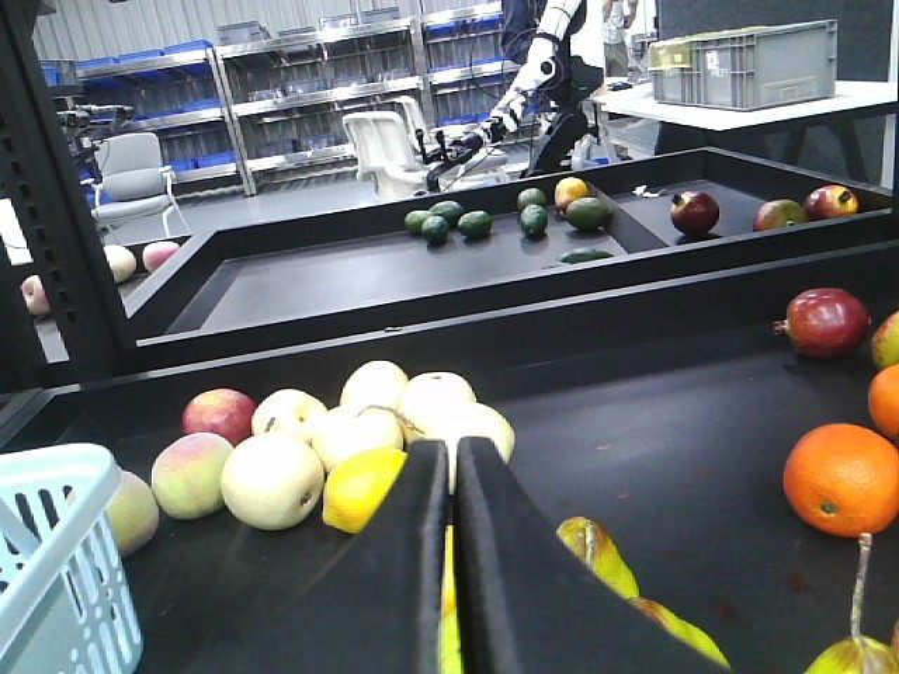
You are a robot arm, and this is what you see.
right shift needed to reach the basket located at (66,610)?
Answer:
no
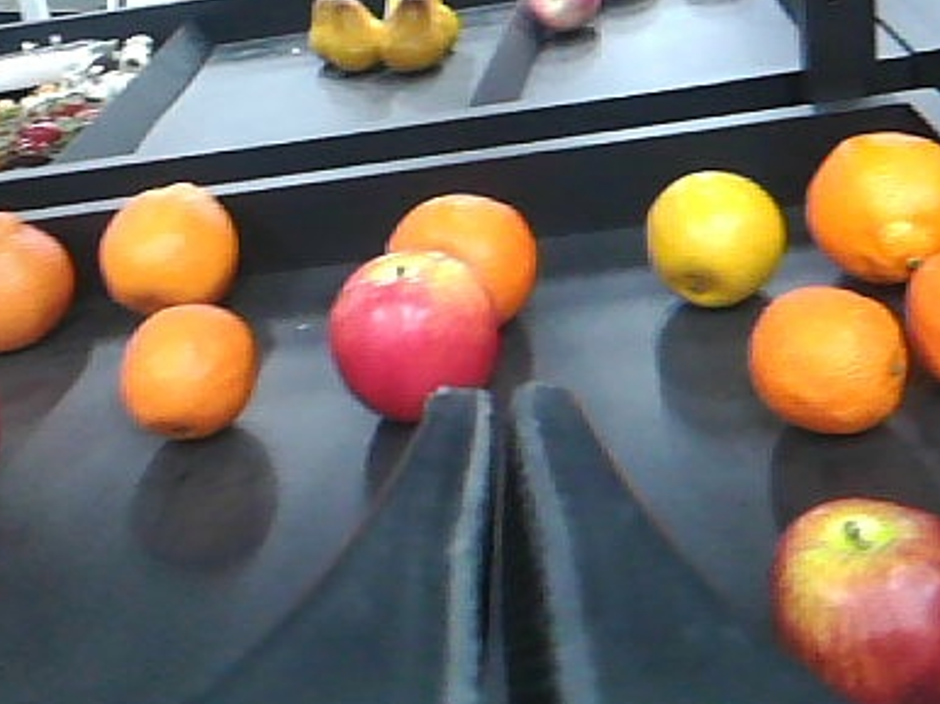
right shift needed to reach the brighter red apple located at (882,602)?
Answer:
yes
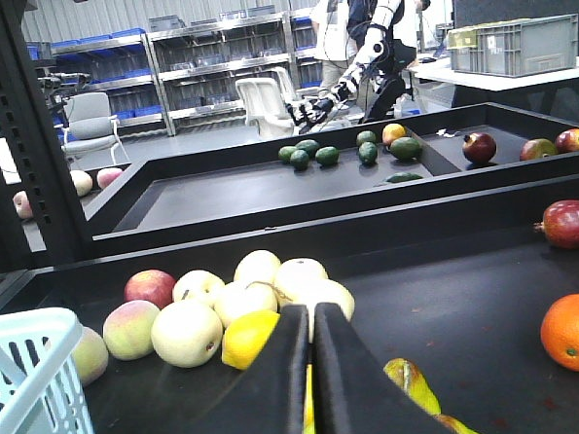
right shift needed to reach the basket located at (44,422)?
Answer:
no
